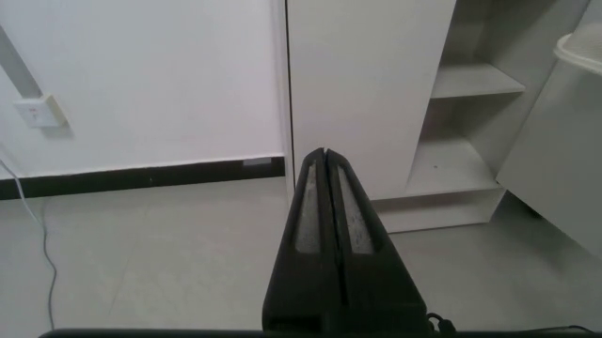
Q: Depth reading at pixel (53, 145)? Round it.
A: The camera is 0.68 metres from pixel (53, 145).
Q: what is distance of pixel (419, 248) to the camera
Round it.
A: Estimated at 0.67 metres.
Q: Pixel (556, 73) further away than pixel (473, 275)? Return a boolean.
A: false
